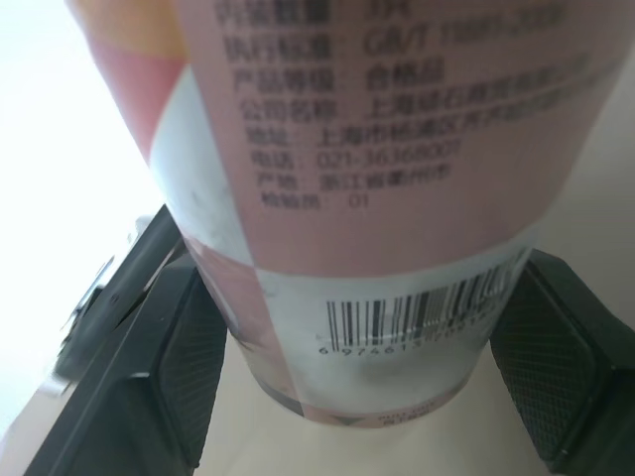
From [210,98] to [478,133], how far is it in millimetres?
29

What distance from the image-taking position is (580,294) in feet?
0.206

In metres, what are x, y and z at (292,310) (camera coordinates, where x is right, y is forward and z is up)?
(-0.004, 0.055, -0.010)

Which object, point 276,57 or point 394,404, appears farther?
point 394,404

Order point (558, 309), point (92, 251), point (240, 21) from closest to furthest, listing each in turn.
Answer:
point (240, 21) < point (558, 309) < point (92, 251)

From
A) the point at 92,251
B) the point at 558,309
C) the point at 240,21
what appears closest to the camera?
the point at 240,21

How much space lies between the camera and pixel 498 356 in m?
0.078

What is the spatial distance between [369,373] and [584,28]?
0.170 ft

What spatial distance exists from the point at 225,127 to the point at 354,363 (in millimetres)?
39

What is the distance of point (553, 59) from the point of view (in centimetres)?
3.8

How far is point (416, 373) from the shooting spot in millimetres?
64

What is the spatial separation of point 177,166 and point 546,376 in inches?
2.60

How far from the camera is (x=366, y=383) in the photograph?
6.4 cm

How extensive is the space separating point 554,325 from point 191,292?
5.9 centimetres

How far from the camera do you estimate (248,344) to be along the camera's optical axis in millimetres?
65

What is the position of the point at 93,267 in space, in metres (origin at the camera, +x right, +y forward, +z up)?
(-0.297, 0.509, -0.039)

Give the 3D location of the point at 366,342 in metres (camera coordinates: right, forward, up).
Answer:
(0.007, 0.057, -0.015)

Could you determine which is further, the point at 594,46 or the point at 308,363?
the point at 308,363

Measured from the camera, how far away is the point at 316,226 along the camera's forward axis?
0.049 meters

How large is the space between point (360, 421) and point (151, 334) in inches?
1.68

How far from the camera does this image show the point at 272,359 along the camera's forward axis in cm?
6.4

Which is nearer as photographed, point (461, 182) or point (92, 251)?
point (461, 182)

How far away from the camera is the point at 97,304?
294 mm
